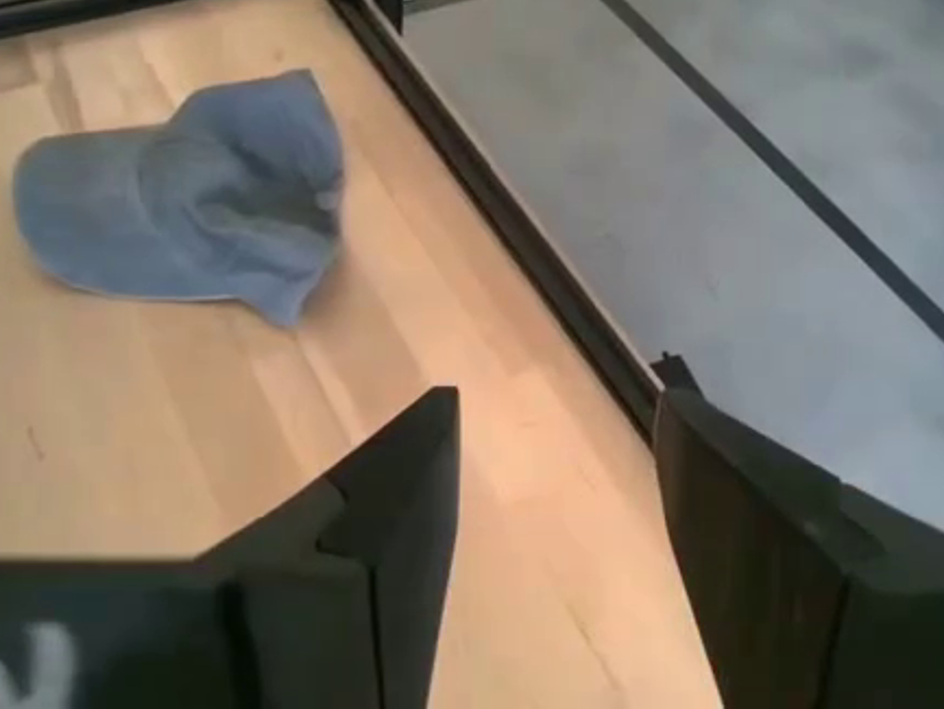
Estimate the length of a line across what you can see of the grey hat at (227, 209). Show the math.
Actual size ≈ 19.5 cm
Opposite edges: (28, 246), (339, 189)
Apparent size = sqrt((339 - 28)^2 + (246 - 189)^2) = 316 px
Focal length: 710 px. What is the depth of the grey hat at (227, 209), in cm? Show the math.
Depth = focal length * actual size / apparent size = 710 * 19.5 / 316 = 43.8 cm
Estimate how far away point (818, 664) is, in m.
0.064
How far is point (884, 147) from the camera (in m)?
2.029
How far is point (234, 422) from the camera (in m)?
0.418
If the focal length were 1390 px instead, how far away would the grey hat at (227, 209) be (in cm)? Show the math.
Depth = focal length * actual size / apparent size = 1390 * 19.5 / 316 = 85.8 cm
